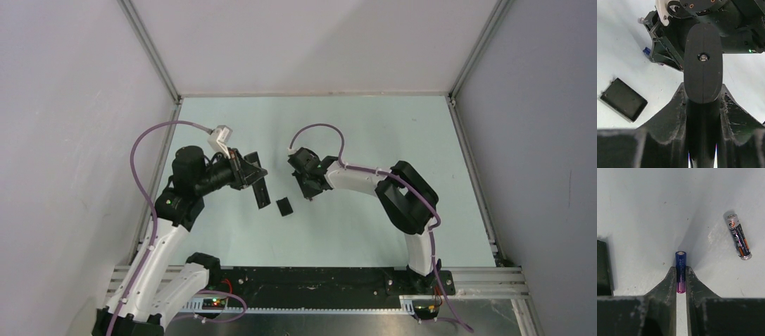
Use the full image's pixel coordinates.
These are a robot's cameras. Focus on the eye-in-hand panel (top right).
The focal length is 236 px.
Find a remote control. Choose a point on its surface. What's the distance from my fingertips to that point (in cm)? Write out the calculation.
Where the fingertips would meet: at (705, 88), depth: about 14.9 cm
Remote control: at (624, 99), depth: about 35.8 cm
Forward = object depth - fingertip depth = 35.8 - 14.9 = 20.9 cm
Right of the fingertips: about -12.7 cm
Down from the fingertips: about 4.4 cm
Total distance = sqrt(forward^2 + right^2 + down^2) = sqrt(20.9^2 + (-12.7)^2 + 4.4^2) = 24.8 cm
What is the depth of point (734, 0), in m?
0.202
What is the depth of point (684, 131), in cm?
7.9
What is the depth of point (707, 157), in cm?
10.0
